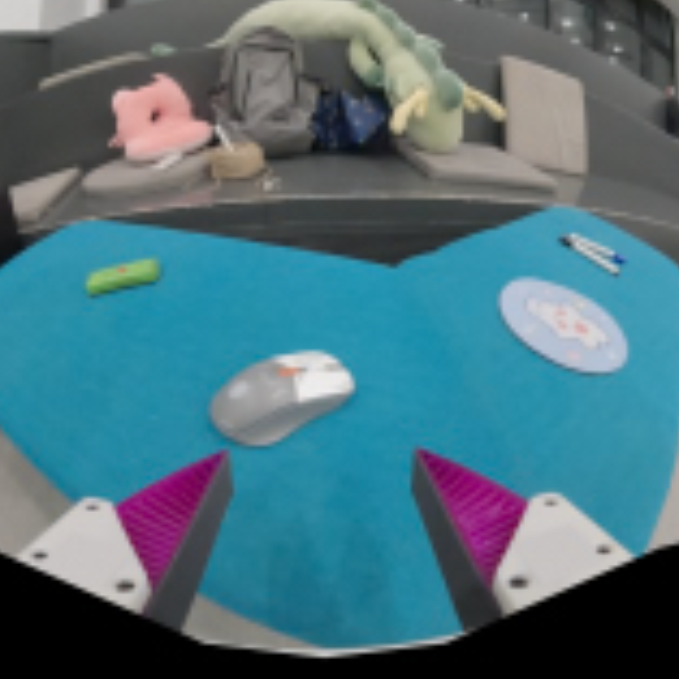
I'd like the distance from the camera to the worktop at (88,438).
Roughly 28.0 cm from the viewpoint.
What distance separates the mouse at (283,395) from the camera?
About 29.9 cm from the camera.
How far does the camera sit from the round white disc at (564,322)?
Its depth is about 44.0 cm.
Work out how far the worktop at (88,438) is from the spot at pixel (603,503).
roughly 45.9 cm
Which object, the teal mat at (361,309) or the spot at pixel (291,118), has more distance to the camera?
The spot at pixel (291,118) lies farther out.
